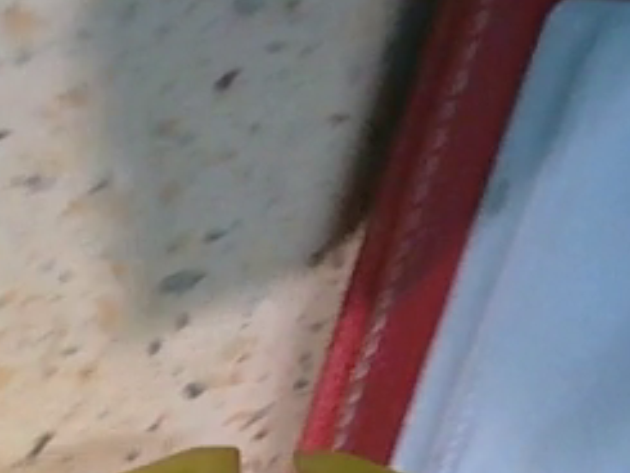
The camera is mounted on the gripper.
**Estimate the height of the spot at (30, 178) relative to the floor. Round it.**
0 cm.

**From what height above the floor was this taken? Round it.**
6 cm.

